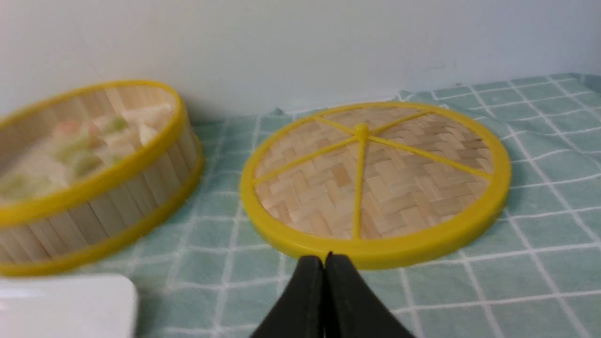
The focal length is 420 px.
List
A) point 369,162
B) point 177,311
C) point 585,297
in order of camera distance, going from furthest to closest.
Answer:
1. point 369,162
2. point 177,311
3. point 585,297

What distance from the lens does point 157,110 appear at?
1.618ft

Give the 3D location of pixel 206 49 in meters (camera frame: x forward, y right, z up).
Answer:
(0.500, -0.110, 0.144)

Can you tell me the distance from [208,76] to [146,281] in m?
0.27

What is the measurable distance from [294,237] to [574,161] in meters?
0.25

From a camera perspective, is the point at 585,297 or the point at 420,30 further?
the point at 420,30

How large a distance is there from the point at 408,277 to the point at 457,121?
0.626ft

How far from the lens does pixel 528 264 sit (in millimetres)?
293

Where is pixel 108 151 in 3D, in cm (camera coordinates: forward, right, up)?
(43.6, -19.6, 2.2)

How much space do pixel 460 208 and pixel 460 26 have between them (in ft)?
0.83

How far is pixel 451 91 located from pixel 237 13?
0.27 m

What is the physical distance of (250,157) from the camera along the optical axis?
0.44 meters

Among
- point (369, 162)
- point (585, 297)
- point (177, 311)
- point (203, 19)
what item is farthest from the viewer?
point (203, 19)

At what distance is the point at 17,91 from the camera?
0.53 metres

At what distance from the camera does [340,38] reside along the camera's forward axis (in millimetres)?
490

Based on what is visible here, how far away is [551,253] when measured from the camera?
0.30m

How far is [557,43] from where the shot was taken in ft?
1.59

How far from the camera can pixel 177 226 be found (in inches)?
15.76

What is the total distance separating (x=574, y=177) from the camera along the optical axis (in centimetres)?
35.5

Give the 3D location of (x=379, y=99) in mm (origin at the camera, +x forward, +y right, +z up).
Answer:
(536, 99, 92)

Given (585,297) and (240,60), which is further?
(240,60)

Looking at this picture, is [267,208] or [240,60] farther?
[240,60]

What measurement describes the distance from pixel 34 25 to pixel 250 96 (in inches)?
9.95
